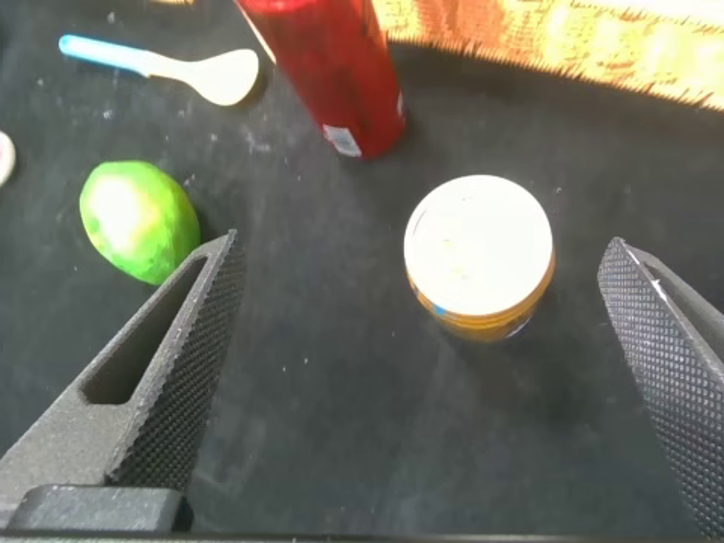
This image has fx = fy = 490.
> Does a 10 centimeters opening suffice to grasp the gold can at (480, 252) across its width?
yes
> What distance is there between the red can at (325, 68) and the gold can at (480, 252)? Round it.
11 centimeters
